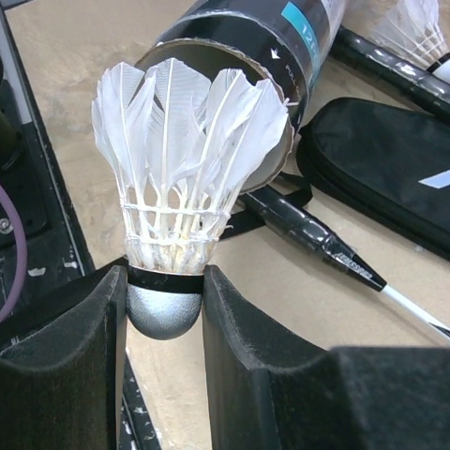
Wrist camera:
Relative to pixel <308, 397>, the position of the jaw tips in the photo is higher.
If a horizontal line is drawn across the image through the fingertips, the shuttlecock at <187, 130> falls above it.
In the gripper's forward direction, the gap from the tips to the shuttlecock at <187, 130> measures 1.3 cm.
